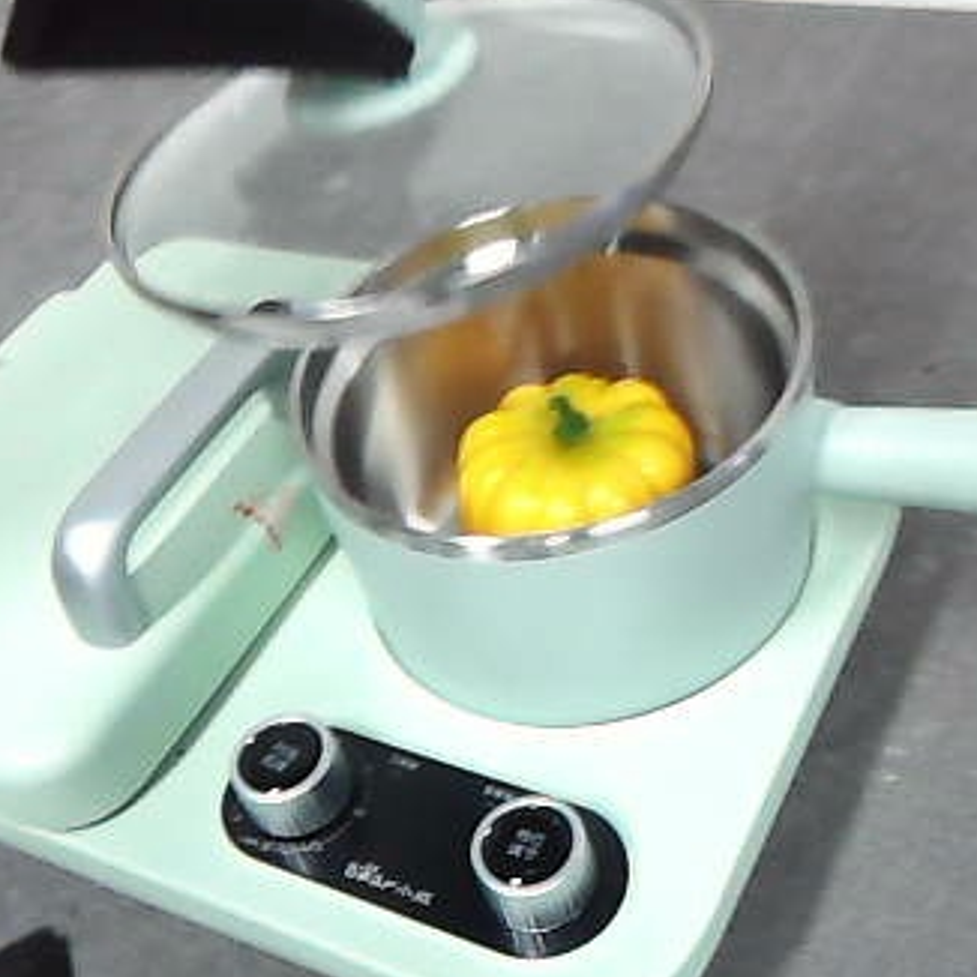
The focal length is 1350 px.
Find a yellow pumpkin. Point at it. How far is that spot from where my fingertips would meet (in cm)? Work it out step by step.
Where the fingertips would meet: pixel (580, 971), depth: about 12.3 cm
Yellow pumpkin: pixel (567, 454), depth: about 42.4 cm
Ahead = object depth - fingertip depth = 42.4 - 12.3 = 30.1 cm
Right of the fingertips: about -0.1 cm
Down from the fingertips: about -9.0 cm
Total distance = sqrt(ahead^2 + right^2 + down^2) = sqrt(30.1^2 + (-0.1)^2 + (-9.0)^2) = 31.4 cm
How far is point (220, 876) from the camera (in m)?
0.406
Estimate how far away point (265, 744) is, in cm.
40.9
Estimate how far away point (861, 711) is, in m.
0.470
